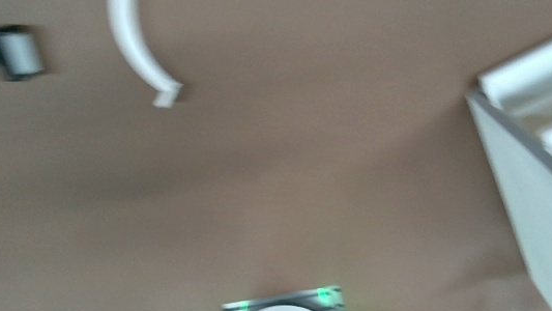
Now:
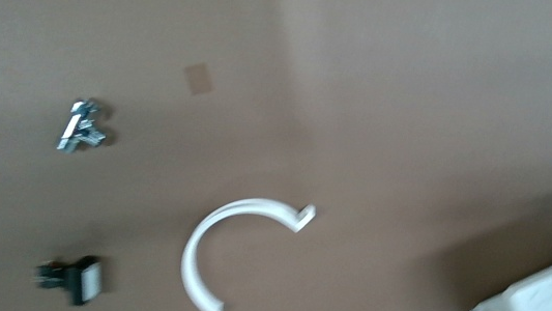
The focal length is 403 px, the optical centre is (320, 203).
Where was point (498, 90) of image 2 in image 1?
out of view
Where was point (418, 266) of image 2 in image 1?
[408, 24]
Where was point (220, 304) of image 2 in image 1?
[176, 83]
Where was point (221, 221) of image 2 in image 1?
out of view
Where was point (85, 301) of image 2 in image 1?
[20, 74]
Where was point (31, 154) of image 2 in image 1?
out of view
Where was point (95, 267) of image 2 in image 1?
[25, 38]
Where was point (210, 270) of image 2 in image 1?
[156, 38]
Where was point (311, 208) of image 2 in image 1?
out of view
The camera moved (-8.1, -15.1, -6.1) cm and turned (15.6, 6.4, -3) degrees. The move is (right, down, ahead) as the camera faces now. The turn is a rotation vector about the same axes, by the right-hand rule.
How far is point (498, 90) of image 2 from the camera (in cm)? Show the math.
Same point in image 1: out of view, so can't triangulate
Estimated depth ~ 47.5 cm
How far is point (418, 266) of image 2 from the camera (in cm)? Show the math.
Same point in image 1: (408, 24)
Lens distortion: small
Without the rotation = (408, 24) rotated by (-15.6, -6.4, 3) degrees = (362, 149)
Parallax in y = 149 - 266 = -117 px
Pixels from centre = 149 - 203 = -54 px
Depth = (focal length * move down - pixels from centre * move ahead) / parallax = (403 * (-15.1) - (-54) * (-6.1)) / (-117) = (-6085.3 - 329.4) / (-117) = -6414.7 / (-117) = 54.8 cm
